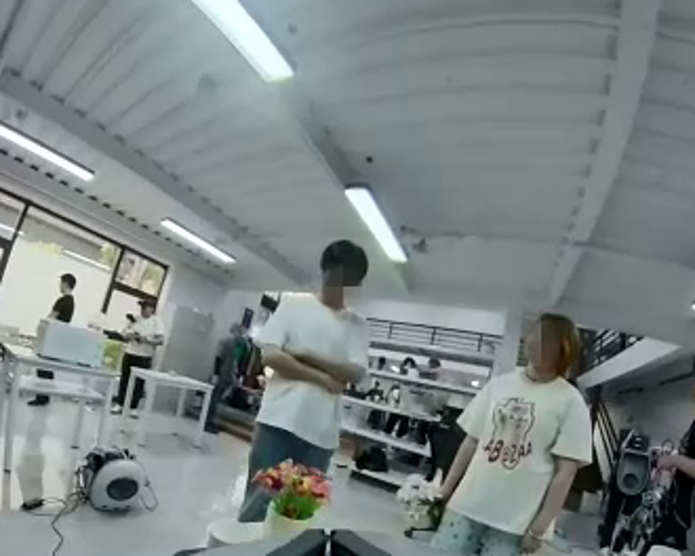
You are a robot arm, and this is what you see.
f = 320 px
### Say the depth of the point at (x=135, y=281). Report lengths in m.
Depth: 4.731 meters.

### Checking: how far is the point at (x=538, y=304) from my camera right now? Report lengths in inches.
Around 155.6 inches.

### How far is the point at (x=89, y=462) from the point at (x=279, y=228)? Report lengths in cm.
About 339.8 centimeters apart.

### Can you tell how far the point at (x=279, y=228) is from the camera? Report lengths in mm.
Roughly 4216 millimeters from the viewpoint.

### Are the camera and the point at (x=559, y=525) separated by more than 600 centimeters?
No.

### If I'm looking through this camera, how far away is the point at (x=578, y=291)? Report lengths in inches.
Close to 143.2 inches.

